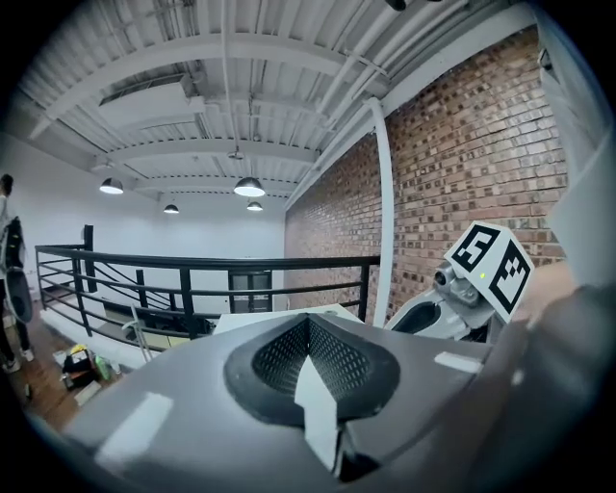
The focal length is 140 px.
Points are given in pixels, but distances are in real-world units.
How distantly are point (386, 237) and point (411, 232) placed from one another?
20.7cm

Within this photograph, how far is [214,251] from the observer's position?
5.158 m

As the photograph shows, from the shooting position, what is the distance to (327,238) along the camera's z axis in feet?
7.801

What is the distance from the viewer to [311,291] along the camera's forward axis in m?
1.075

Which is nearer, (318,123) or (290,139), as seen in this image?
(318,123)

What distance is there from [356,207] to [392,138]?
837 mm

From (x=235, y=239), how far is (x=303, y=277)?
3.488m

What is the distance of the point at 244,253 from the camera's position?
18.310 feet

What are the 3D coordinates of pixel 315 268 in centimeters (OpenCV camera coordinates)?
(5.4, 18.1, 106.9)

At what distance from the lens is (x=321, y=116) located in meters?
1.490

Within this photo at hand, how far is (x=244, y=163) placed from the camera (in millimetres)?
3247

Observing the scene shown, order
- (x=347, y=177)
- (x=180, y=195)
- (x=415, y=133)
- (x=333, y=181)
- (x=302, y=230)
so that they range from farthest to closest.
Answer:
1. (x=180, y=195)
2. (x=302, y=230)
3. (x=333, y=181)
4. (x=347, y=177)
5. (x=415, y=133)

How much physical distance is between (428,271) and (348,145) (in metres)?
1.833

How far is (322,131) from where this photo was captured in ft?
7.071

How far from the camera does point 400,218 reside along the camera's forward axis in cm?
107.4

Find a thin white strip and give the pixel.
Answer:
[317,403]

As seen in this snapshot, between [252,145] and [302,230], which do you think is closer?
[252,145]

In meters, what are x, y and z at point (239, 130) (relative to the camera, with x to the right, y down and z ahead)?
(-1.206, -1.996, 2.029)
